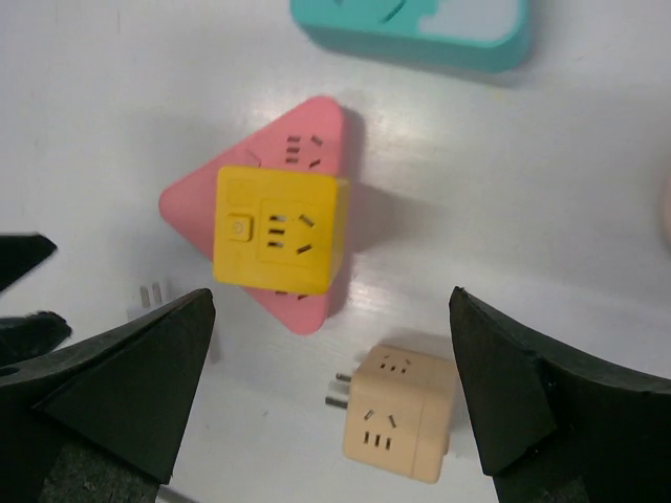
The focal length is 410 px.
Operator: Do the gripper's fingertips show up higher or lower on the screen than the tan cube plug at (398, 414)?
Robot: higher
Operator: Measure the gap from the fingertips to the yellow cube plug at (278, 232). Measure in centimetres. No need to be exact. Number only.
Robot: 6
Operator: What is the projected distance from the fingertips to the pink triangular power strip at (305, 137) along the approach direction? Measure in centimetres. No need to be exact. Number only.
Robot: 13
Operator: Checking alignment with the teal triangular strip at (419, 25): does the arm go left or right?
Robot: right
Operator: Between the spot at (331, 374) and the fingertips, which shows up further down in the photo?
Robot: the spot at (331, 374)
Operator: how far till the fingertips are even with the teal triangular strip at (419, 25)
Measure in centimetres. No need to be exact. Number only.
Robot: 14
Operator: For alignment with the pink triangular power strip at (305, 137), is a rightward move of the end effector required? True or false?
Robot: false
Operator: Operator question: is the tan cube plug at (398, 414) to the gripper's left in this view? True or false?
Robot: false
